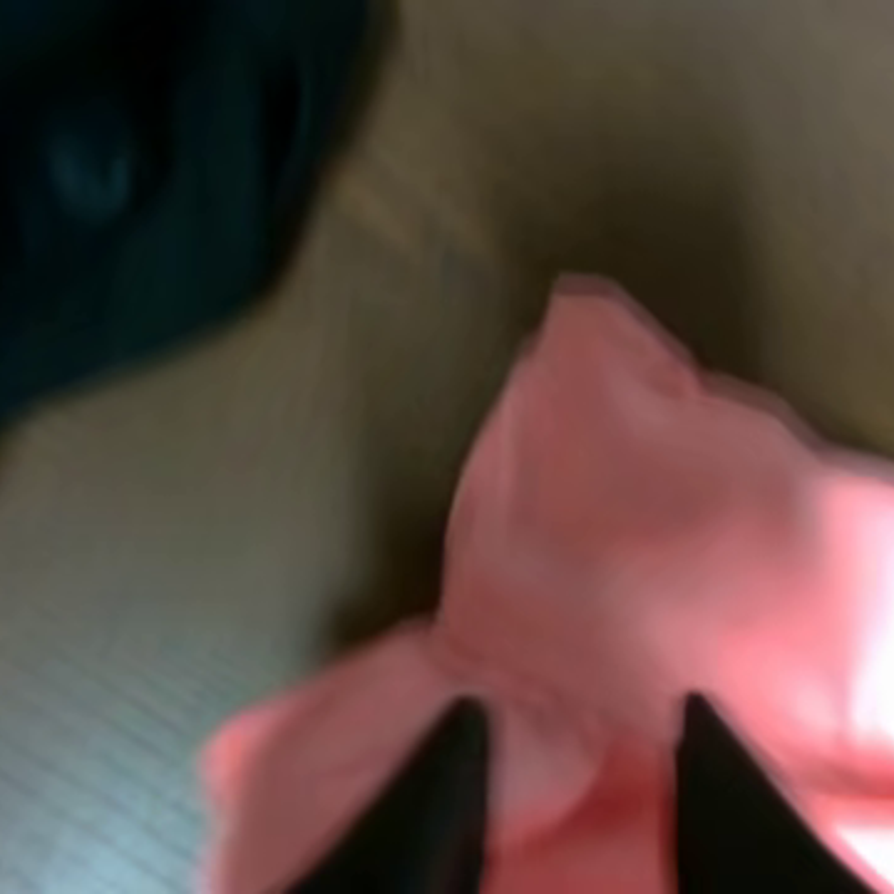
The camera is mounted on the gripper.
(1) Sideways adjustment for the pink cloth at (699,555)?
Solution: right: 3.1cm
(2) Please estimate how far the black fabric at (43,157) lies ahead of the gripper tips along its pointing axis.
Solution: 6.6cm
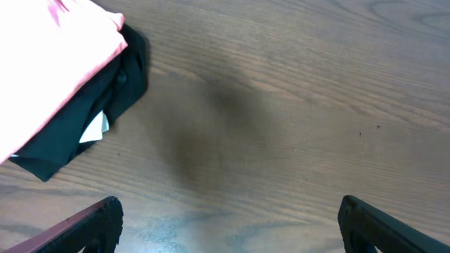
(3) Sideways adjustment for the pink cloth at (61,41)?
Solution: left: 15.7cm
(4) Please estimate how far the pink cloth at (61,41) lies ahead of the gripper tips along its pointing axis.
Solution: 15.8cm
